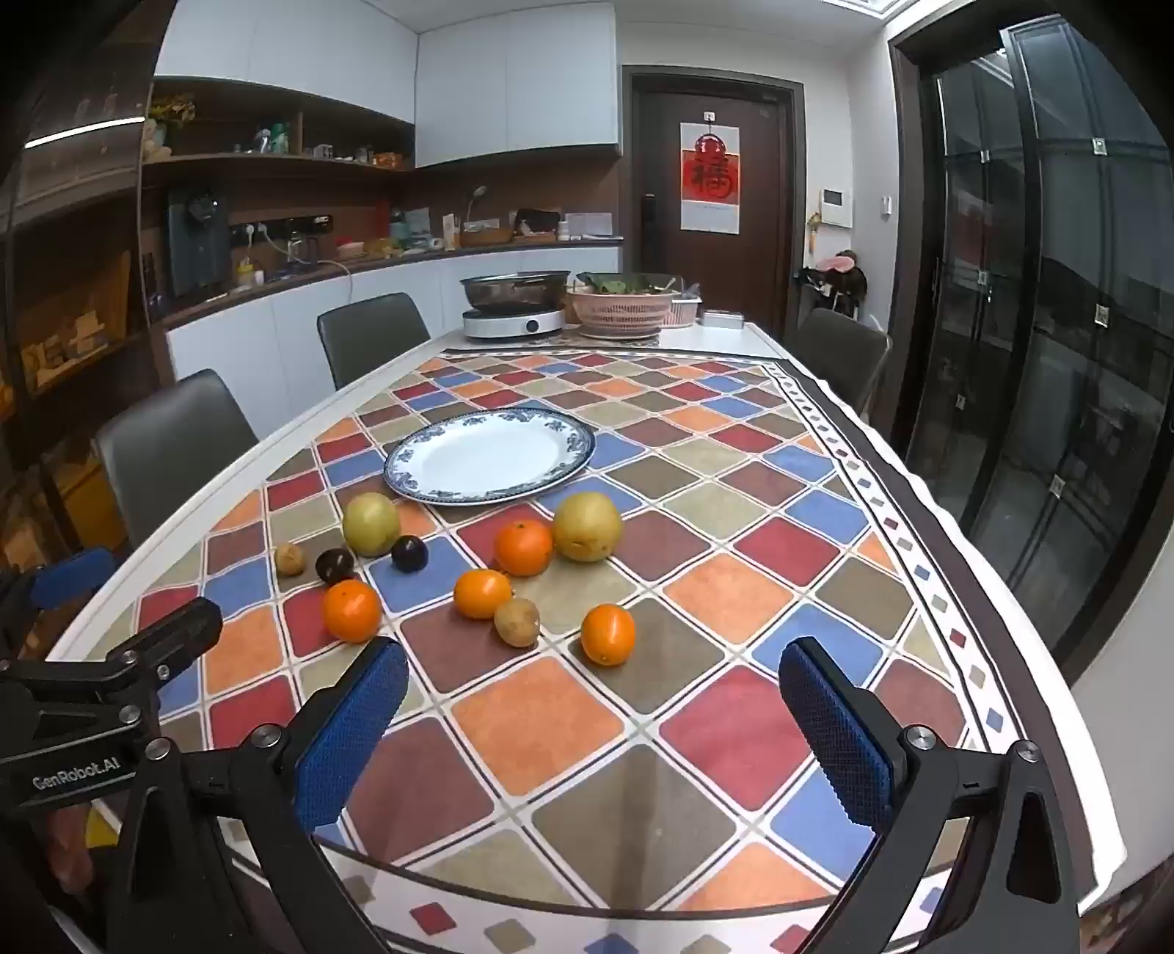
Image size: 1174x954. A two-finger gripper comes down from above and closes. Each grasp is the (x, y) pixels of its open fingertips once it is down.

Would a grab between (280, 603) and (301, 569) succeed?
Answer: No

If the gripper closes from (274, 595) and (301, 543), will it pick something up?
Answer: Yes

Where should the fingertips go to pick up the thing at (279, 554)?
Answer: [[280, 592], [303, 545]]

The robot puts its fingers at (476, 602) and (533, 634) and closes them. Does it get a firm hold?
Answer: No

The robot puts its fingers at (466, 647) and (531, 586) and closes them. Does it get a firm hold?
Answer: Yes

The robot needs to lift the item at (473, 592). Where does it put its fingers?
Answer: [[475, 640], [528, 593]]

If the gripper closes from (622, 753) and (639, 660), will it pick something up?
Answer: No

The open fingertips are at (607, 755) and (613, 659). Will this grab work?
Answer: No

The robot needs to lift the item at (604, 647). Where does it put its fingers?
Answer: [[564, 645], [652, 646]]

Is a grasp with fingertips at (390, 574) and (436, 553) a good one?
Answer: Yes

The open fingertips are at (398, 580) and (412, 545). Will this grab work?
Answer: Yes

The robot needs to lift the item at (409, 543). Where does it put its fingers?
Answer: [[376, 573], [448, 550]]

